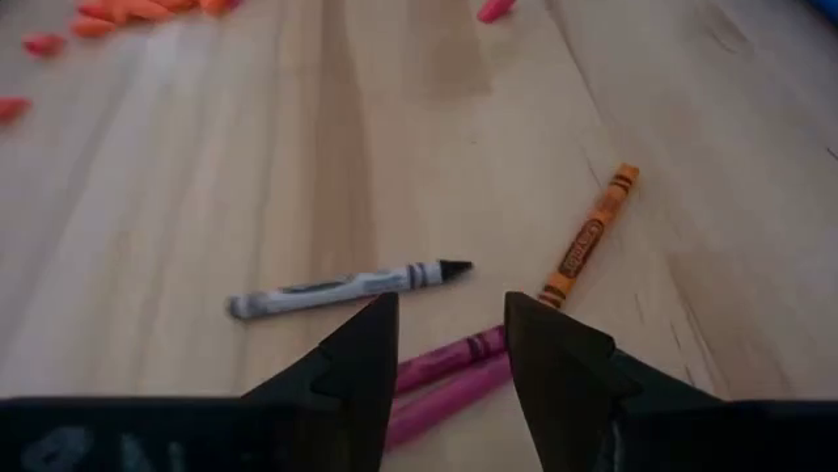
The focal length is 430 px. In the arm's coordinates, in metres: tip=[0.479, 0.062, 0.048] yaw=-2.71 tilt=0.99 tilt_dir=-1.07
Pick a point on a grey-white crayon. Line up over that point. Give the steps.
Grey-white crayon: at (417, 275)
Going straight down, the gripper lands at: (467, 368)
Offset right in the image ≈ -0.017 m
Offset up in the image ≈ 0.035 m
Image right, in the arm's axes = (cos(yaw), sin(yaw)) = (cos(-2.71), sin(-2.71)) = (-0.908, -0.418)
Image up, in the arm's axes = (-sin(yaw), cos(yaw)) = (0.418, -0.908)
Move = offset right * image right + offset up * image up = -0.017 * (-0.908, -0.418) + 0.035 * (0.418, -0.908) = (0.030, -0.025) m
New position = tip + move = (0.479, 0.062) + (0.030, -0.025) = (0.509, 0.037) m
Distance to move = sqrt(0.030^2 + (-0.025)^2) = 0.039 m
Lined up before moving (within 0.02 m)? 0.039 >= 0.02, so no
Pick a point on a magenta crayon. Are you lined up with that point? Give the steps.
Magenta crayon: at (423, 369)
Going straight down, the gripper lands at: (467, 368)
Offset right in the image ≈ -0.015 m
Offset up in the image ≈ 0.000 m
Image right, in the arm's axes = (cos(yaw), sin(yaw)) = (cos(-2.71), sin(-2.71)) = (-0.908, -0.418)
Image up, in the arm's axes = (-sin(yaw), cos(yaw)) = (0.418, -0.908)
Move = offset right * image right + offset up * image up = -0.015 * (-0.908, -0.418) + 0.000 * (0.418, -0.908) = (0.014, 0.006) m
New position = tip + move = (0.479, 0.062) + (0.014, 0.006) = (0.493, 0.068) m
Distance to move = sqrt(0.014^2 + 0.006^2) = 0.015 m
Lined up (within 0.02 m)? 0.015 < 0.02, so yes
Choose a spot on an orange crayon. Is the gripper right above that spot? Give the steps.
Orange crayon: at (557, 287)
Going straight down, the gripper lands at: (467, 368)
Offset right in the image ≈ 0.034 m
Offset up in the image ≈ 0.027 m
Image right, in the arm's axes = (cos(yaw), sin(yaw)) = (cos(-2.71), sin(-2.71)) = (-0.908, -0.418)
Image up, in the arm's axes = (-sin(yaw), cos(yaw)) = (0.418, -0.908)
Move = offset right * image right + offset up * image up = 0.034 * (-0.908, -0.418) + 0.027 * (0.418, -0.908) = (-0.020, -0.039) m
New position = tip + move = (0.479, 0.062) + (-0.020, -0.039) = (0.459, 0.023) m
Distance to move = sqrt((-0.020)^2 + (-0.039)^2) = 0.044 m
Lined up (within 0.02 m)? 0.044 >= 0.02, so no
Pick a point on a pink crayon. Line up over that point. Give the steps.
Pink crayon: at (414, 417)
Going straight down, the gripper lands at: (467, 368)
Offset right in the image ≈ -0.018 m
Offset up in the image ≈ -0.015 m
Image right, in the arm's axes = (cos(yaw), sin(yaw)) = (cos(-2.71), sin(-2.71)) = (-0.908, -0.418)
Image up, in the arm's axes = (-sin(yaw), cos(yaw)) = (0.418, -0.908)
Move = offset right * image right + offset up * image up = -0.018 * (-0.908, -0.418) + (-0.015) * (0.418, -0.908) = (0.010, 0.021) m
New position = tip + move = (0.479, 0.062) + (0.010, 0.021) = (0.489, 0.083) m
Distance to move = sqrt(0.010^2 + 0.021^2) = 0.023 m
Lined up before moving (within 0.02 m)? 0.023 >= 0.02, so no
